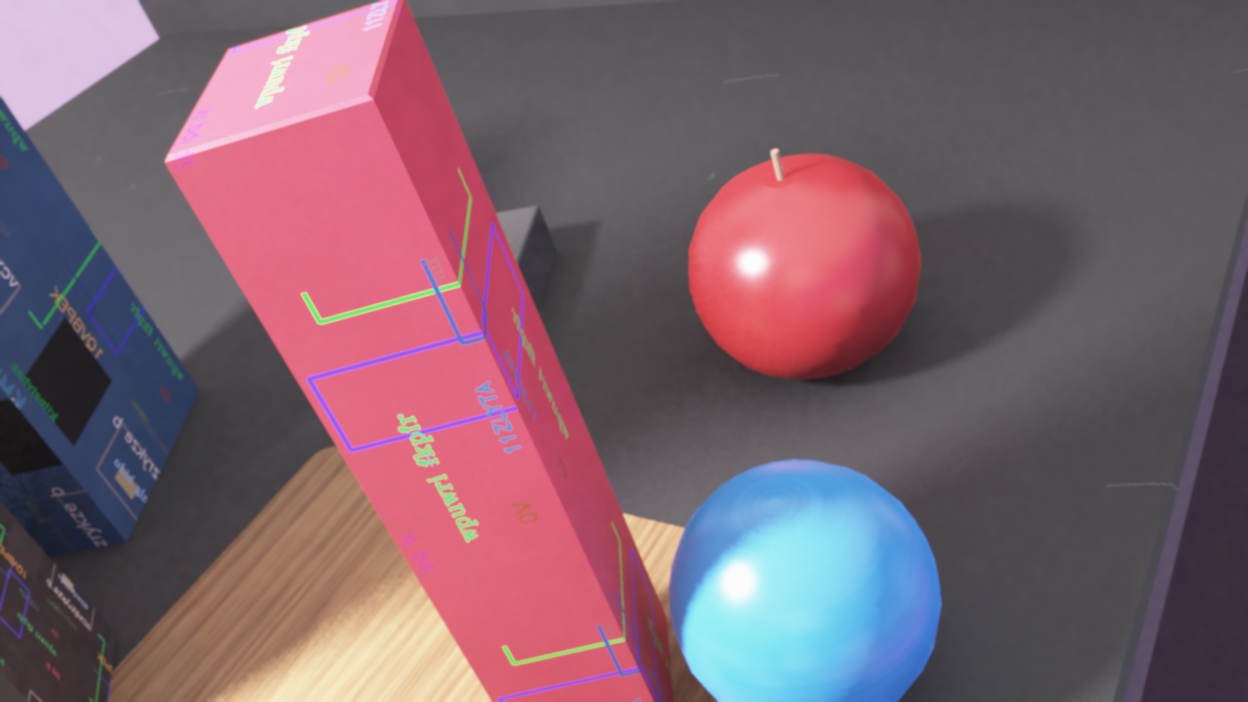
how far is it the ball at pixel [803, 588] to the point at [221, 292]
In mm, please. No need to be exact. 415 mm
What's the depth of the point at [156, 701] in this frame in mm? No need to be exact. 376 mm
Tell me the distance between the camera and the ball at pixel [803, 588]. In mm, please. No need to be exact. 260 mm
